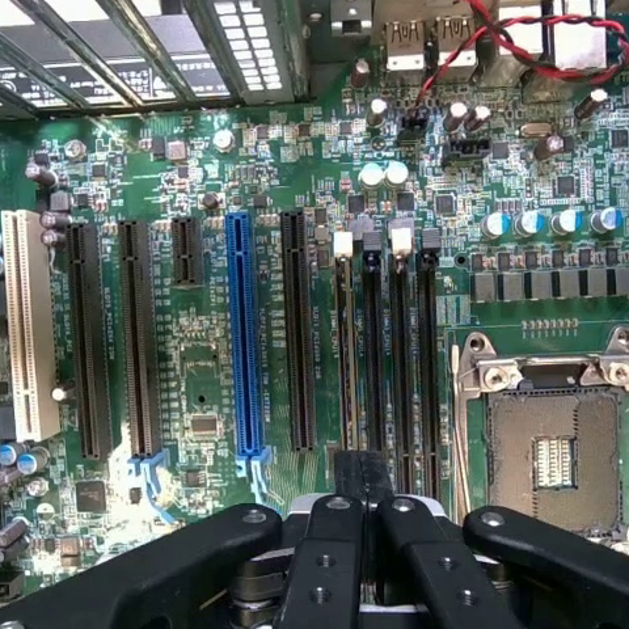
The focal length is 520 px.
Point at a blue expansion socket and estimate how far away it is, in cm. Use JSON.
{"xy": [237, 223], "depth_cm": 18.8}
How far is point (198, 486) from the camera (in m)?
0.20
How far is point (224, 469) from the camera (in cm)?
20.0
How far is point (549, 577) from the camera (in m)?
0.09
